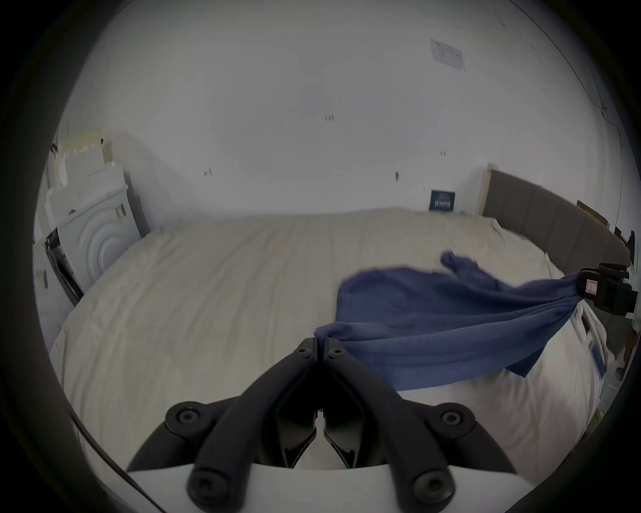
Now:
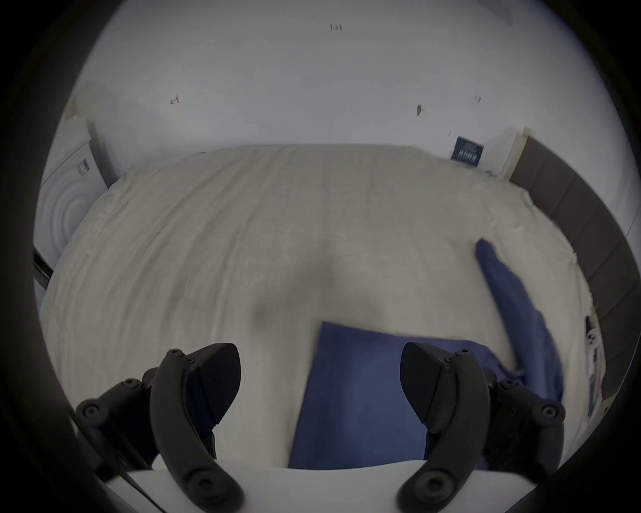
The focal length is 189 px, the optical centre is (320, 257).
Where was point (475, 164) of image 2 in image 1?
[450, 210]
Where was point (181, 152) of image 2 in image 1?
[212, 217]
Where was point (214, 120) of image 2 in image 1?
[242, 194]
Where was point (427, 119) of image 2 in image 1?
[403, 181]
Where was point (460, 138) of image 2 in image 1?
[433, 191]
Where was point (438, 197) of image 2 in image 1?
[411, 242]
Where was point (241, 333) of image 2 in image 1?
[289, 321]
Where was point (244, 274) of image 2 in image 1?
[287, 293]
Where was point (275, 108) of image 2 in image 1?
[289, 186]
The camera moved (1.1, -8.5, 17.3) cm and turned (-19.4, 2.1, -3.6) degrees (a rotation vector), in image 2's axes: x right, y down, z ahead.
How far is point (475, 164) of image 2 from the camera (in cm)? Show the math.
In image 1: (450, 210)
Lens distortion: too large to triangulate
Depth ~ 63.9 cm
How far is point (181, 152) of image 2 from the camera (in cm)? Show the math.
In image 1: (212, 217)
Lens distortion: too large to triangulate
Depth ~ 60.6 cm
